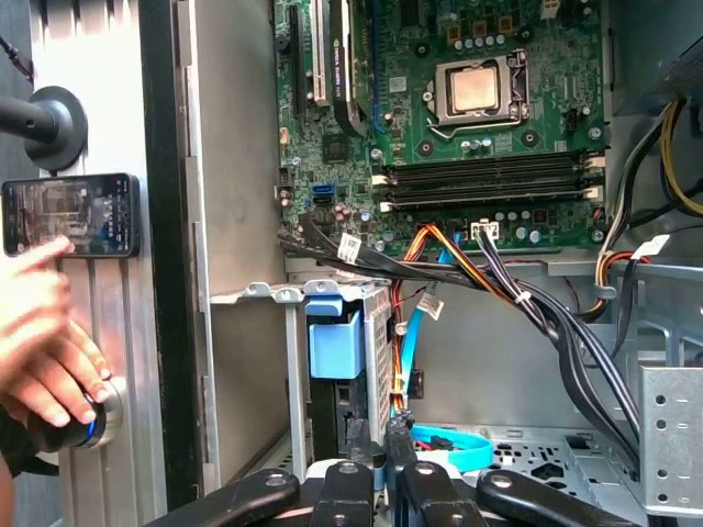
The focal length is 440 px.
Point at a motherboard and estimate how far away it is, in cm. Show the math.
Pixel: (450, 114)
Edges: (279, 127), (603, 127)
Size in the image = 603 − 279 = 324 px
Actual size ≈ 24.4 cm
Distance = focal length × actual size / size in the image = 440 × 24.4 / 324 = 33.1 cm
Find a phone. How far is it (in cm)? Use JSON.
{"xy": [91, 209], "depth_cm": 41.1}
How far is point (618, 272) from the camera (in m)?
0.28
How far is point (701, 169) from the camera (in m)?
0.30
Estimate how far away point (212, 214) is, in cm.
26.7
